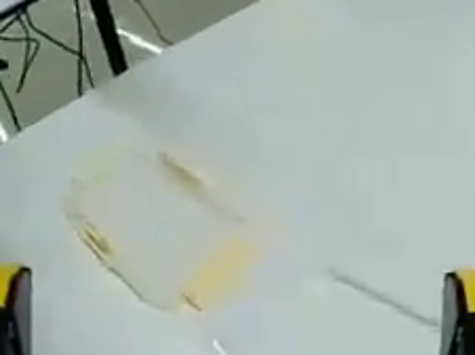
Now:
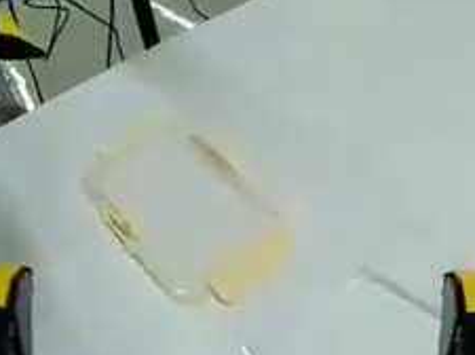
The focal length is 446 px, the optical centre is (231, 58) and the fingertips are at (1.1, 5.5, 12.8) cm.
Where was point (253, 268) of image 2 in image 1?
[224, 275]
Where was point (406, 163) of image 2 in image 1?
[369, 172]
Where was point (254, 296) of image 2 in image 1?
[224, 301]
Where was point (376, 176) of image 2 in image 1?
[340, 185]
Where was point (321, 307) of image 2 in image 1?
[291, 308]
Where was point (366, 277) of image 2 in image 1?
[332, 278]
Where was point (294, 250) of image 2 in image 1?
[263, 257]
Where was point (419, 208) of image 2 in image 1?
[384, 214]
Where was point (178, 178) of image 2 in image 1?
[149, 196]
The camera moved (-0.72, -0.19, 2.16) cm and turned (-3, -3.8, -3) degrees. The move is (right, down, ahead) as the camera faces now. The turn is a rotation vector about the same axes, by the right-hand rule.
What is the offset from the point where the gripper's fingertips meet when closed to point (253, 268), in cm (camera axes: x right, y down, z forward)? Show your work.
In image 1: (224, 275)
Lens distortion: too large to triangulate
Depth by eye ≈ 28.8 cm
Right of the camera ≈ 1.5 cm
Down from the camera ≈ 14.7 cm
Offset = (right, down, depth) − fingertips = (1.5, 14.7, 28.8) − (1.1, 5.5, 12.8) = (0.4, 9.2, 16.0) cm
Would closing now pinch that exact spot? no
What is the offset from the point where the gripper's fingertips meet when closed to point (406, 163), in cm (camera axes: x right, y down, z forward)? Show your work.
In image 1: (369, 172)
Lens distortion: too large to triangulate
Depth by eye ≈ 34.7 cm
Right of the camera ≈ 14.7 cm
Down from the camera ≈ 8.8 cm
Offset = (right, down, depth) − fingertips = (14.7, 8.8, 34.7) − (1.1, 5.5, 12.8) = (13.6, 3.3, 21.9) cm
Would closing now pinch that exact spot? no
